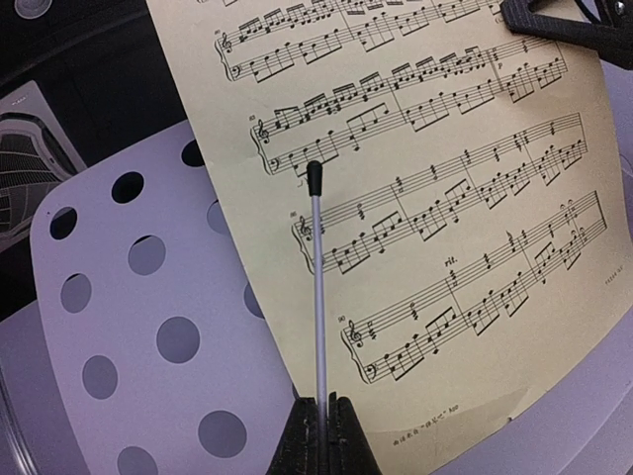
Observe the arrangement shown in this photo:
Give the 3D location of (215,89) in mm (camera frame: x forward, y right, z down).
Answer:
(134, -43, -62)

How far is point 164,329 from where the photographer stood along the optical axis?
156mm

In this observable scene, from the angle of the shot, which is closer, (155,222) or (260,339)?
(260,339)

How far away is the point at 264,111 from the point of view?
13.3 cm

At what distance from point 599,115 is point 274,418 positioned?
217mm

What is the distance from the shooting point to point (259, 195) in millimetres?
137

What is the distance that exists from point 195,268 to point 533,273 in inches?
6.34

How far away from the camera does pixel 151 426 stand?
5.40 inches

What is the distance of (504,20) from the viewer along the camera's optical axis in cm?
13.3

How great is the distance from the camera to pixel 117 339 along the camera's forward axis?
6.06 inches

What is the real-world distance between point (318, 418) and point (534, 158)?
143 millimetres

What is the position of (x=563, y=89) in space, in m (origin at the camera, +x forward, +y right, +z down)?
(0.133, 0.123, -0.074)

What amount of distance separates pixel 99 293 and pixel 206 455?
101 millimetres

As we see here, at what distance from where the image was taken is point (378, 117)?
13.4 cm

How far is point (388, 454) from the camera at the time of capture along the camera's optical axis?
12.1cm

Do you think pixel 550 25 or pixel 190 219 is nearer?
pixel 550 25

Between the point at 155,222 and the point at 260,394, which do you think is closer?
the point at 260,394
